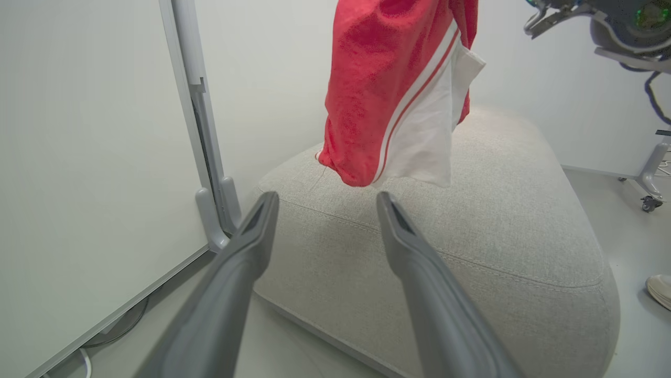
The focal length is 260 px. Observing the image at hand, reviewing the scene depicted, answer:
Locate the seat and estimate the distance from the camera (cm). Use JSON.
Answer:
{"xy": [498, 220], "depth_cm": 32.0}

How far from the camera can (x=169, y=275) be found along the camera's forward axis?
612 millimetres

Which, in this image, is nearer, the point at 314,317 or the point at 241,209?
the point at 314,317

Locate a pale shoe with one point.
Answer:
[660, 291]

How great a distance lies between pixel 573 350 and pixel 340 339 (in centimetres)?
30.6

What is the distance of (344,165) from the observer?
202 mm

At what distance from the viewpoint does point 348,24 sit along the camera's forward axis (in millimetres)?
167

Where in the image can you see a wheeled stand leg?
(650,179)

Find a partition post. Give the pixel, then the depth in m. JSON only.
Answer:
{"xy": [204, 130], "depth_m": 0.621}

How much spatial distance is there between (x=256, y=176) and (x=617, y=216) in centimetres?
125.5

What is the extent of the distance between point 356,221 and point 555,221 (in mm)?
256

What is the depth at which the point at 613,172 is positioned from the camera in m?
1.029

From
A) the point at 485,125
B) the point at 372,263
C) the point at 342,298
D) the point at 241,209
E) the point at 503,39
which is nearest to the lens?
the point at 372,263

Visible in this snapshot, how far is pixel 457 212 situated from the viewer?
338 mm

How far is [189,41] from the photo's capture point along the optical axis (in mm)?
538

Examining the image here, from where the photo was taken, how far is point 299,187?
0.429 meters

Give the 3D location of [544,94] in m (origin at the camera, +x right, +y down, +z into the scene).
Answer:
(0.849, -0.351, 1.010)

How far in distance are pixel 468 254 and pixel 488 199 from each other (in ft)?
0.342

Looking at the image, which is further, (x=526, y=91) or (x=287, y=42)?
(x=526, y=91)

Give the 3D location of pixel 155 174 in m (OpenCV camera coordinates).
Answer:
(-0.384, -0.015, 0.537)

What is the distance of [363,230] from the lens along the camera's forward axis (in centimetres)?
34.8
